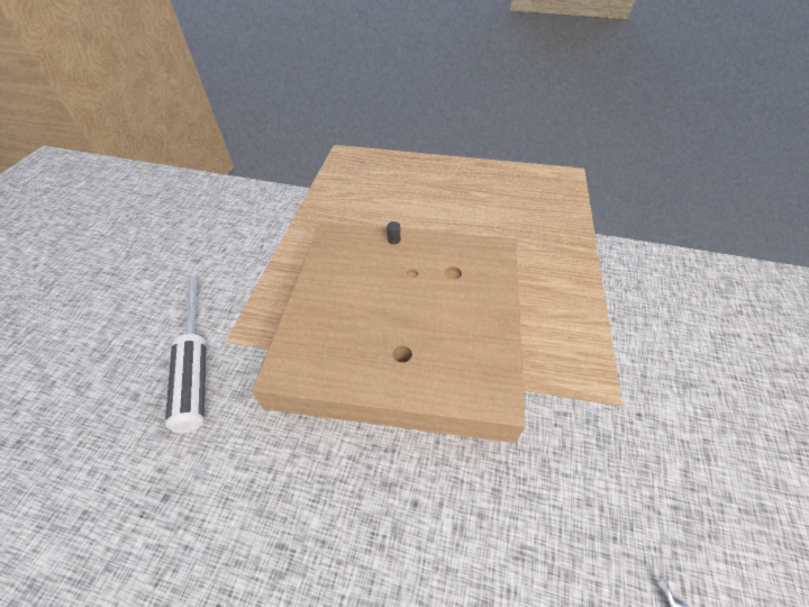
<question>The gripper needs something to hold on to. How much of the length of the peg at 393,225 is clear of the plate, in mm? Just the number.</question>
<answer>17</answer>
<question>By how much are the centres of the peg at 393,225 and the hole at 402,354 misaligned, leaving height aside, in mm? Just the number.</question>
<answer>123</answer>
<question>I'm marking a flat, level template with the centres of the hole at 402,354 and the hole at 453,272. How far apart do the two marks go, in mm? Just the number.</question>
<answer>91</answer>
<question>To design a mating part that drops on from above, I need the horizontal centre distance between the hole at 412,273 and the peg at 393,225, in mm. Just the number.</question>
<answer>45</answer>
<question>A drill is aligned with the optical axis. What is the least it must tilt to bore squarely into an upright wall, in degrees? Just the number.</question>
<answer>51</answer>
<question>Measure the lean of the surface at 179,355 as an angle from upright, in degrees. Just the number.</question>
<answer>82</answer>
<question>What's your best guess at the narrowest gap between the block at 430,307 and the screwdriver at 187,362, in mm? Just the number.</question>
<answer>38</answer>
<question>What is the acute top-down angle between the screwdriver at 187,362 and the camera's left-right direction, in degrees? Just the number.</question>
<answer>74</answer>
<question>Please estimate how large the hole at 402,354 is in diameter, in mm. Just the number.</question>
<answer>14</answer>
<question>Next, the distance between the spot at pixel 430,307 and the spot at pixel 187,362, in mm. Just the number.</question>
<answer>188</answer>
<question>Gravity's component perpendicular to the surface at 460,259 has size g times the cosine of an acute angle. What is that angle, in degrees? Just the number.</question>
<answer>0</answer>
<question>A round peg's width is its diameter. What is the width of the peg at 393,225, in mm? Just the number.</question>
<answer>12</answer>
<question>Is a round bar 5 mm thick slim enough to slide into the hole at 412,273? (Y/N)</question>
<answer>Y.</answer>
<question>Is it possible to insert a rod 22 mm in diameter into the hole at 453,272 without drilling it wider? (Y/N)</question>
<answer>N.</answer>
